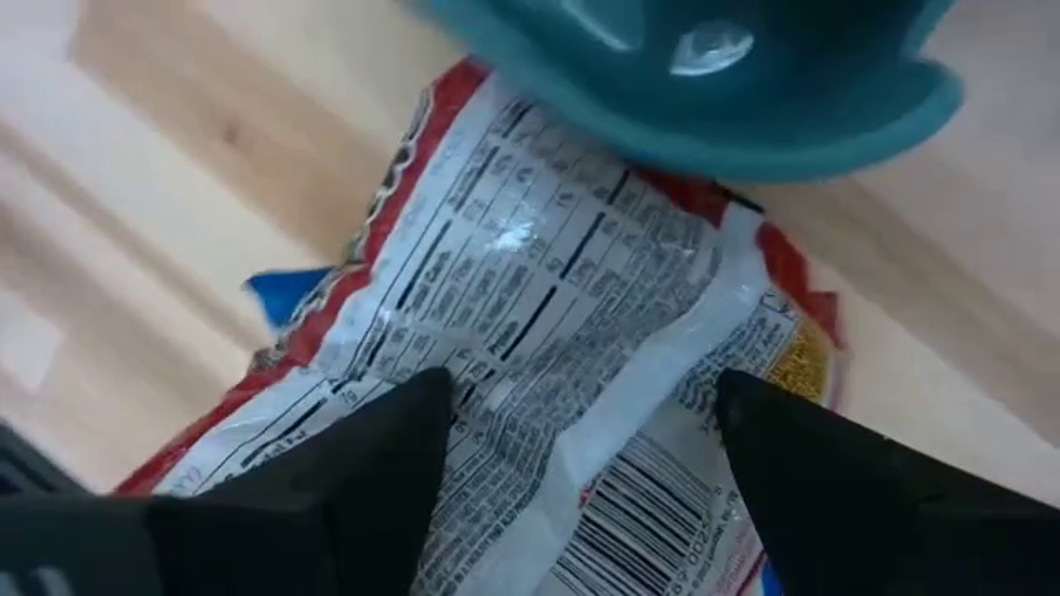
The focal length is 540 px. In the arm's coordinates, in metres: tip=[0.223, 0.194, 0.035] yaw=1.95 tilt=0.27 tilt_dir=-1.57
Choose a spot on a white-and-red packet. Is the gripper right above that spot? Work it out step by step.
White-and-red packet: at (563, 346)
Going straight down, the gripper lands at: (614, 320)
Offset right in the picture: about -0.005 m
Offset up in the picture: about 0.009 m, ignoring height (the point only appears below the landing spot because of the viewpoint)
Picture right, in the arm's axes = (cos(yaw), sin(yaw)) = (cos(1.95), sin(1.95)) = (-0.370, 0.929)
Picture up, in the arm's axes = (-sin(yaw), cos(yaw)) = (-0.929, -0.370)
Move = offset right * picture right + offset up * picture up = -0.005 * (-0.370, 0.929) + 0.009 * (-0.929, -0.370) = (-0.007, -0.008) m
Target = tip + move = (0.223, 0.194) + (-0.007, -0.008) = (0.216, 0.186) m
Length of the move = sqrt((-0.007)^2 + (-0.008)^2) = 0.011 m
Lined up (within 0.02 m)? 0.011 < 0.02, so yes
